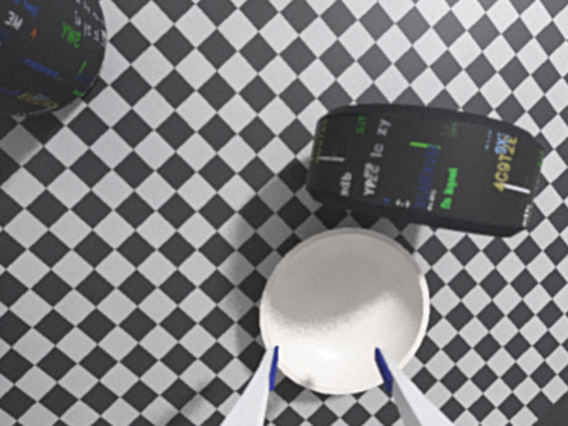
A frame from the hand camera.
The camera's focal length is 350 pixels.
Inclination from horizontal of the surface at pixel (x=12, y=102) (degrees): 90 degrees
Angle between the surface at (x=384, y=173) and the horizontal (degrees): 33 degrees
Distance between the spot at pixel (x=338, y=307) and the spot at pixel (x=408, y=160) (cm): 10.7 cm
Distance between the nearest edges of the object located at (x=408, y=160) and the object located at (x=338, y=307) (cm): 1.0 cm
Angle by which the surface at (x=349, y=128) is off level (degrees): 54 degrees
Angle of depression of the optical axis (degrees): 83 degrees
